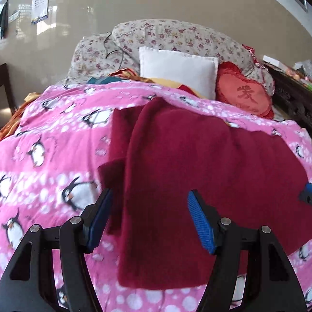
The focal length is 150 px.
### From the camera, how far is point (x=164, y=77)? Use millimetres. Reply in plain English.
Point (x=164, y=77) is at a depth of 594 millimetres.

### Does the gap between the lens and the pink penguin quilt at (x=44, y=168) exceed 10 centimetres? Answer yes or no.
Yes

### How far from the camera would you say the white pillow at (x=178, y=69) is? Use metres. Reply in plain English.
Seen from the camera, the white pillow at (x=178, y=69) lies at a depth of 0.591 metres.

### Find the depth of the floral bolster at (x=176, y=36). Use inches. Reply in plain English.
In camera coordinates, the floral bolster at (x=176, y=36) has a depth of 23.5 inches.

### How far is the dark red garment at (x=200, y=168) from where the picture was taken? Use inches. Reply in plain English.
The dark red garment at (x=200, y=168) sits 6.7 inches from the camera.

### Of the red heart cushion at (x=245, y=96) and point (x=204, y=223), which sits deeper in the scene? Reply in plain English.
Of the pair the red heart cushion at (x=245, y=96) and point (x=204, y=223), the one farther out is the red heart cushion at (x=245, y=96).

